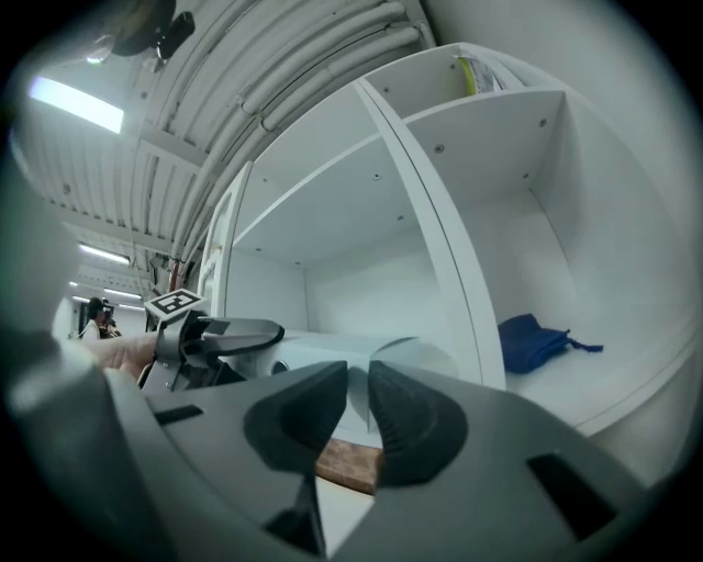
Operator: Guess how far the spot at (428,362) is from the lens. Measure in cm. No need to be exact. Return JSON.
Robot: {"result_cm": 30}
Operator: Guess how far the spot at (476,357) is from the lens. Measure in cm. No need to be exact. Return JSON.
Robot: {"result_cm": 9}
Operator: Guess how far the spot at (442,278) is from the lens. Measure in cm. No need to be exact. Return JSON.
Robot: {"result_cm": 11}
